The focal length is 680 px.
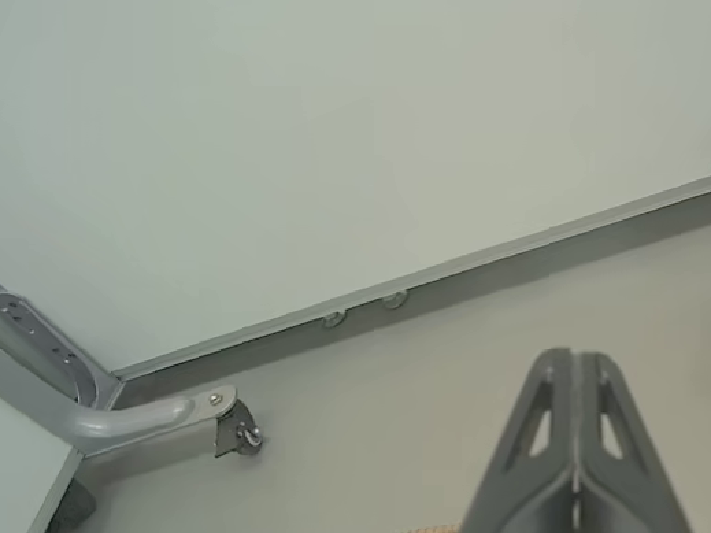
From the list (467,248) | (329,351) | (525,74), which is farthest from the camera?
(329,351)

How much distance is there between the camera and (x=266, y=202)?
860mm

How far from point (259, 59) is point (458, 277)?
1.264 ft

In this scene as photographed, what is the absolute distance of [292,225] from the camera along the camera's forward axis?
87.2 centimetres

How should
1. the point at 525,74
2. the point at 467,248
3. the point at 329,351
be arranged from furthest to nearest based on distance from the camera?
1. the point at 329,351
2. the point at 467,248
3. the point at 525,74

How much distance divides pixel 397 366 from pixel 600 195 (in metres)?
0.340

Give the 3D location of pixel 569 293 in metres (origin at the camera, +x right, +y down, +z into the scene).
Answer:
(0.266, 0.029, 0.827)

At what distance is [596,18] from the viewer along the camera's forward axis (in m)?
0.660

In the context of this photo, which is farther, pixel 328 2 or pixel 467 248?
pixel 467 248

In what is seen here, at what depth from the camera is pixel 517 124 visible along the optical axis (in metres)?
0.740

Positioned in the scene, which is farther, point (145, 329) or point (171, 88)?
point (145, 329)

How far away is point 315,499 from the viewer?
2.564 ft

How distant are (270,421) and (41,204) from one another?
36.4 cm

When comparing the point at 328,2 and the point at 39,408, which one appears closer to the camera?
the point at 328,2

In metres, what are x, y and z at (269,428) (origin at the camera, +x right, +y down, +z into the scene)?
(-0.112, 0.213, 0.933)

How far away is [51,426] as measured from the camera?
0.943 m

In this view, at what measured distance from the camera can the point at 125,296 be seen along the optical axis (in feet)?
3.244

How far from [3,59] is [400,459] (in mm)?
571

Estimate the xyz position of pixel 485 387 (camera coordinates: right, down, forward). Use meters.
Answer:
(0.148, 0.138, 0.775)

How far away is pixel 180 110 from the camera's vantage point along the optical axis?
0.810 meters

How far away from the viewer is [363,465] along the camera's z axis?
2.577 ft

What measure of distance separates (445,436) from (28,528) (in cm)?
49.5

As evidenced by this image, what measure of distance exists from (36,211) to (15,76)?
170 millimetres
